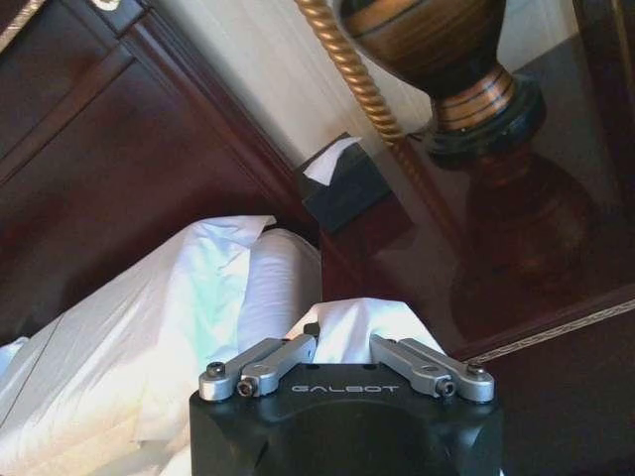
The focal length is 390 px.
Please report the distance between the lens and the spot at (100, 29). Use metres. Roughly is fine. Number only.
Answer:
0.60
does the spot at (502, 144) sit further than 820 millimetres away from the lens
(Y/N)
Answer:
N
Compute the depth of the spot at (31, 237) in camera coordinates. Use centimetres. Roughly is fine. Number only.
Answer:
85
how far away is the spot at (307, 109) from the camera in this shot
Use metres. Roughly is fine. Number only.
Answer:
0.79
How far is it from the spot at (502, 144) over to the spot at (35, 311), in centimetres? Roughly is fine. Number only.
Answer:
114
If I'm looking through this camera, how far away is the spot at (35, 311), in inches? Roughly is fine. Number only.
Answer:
40
